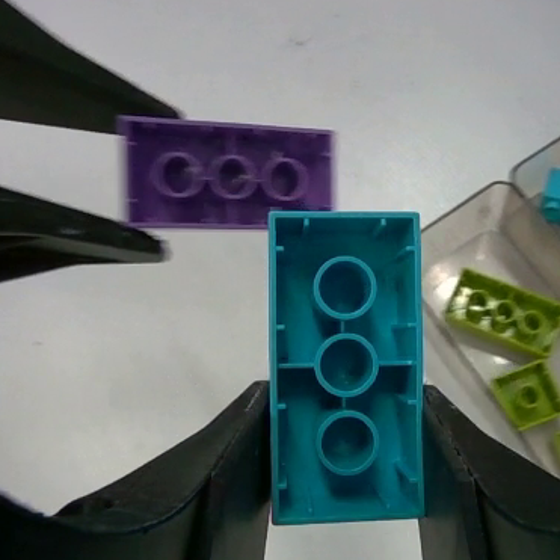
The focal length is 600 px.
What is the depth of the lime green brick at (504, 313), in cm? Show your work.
Real size ≈ 6.2 cm
Opposite edges: (453, 295), (557, 333)
Size in pixels = sqrt((557 - 453)^2 + (333 - 295)^2) = 111 px
Depth = focal length * real size / size in pixels = 600 * 6.2 / 111 = 33.5 cm
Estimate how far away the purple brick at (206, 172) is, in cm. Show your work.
Real size ≈ 6.1 cm
Opposite edges: (128, 171), (333, 175)
Size in pixels = sqrt((333 - 128)^2 + (175 - 171)^2) = 205 px
Depth = focal length * real size / size in pixels = 600 * 6.1 / 205 = 17.9 cm
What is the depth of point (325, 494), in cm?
12.4
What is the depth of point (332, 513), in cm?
11.9
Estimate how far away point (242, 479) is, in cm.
9.9
